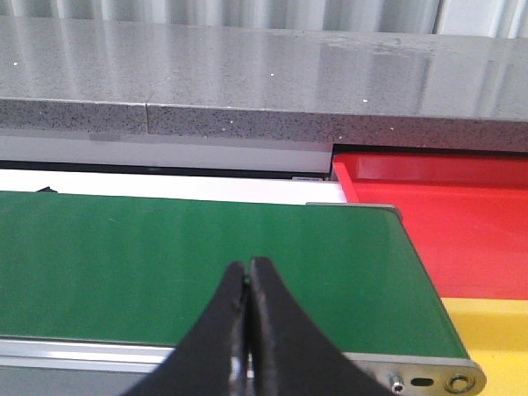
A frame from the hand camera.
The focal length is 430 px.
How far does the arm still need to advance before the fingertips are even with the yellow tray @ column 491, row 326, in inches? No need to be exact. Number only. 6
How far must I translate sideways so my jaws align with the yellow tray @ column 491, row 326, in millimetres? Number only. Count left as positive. -174
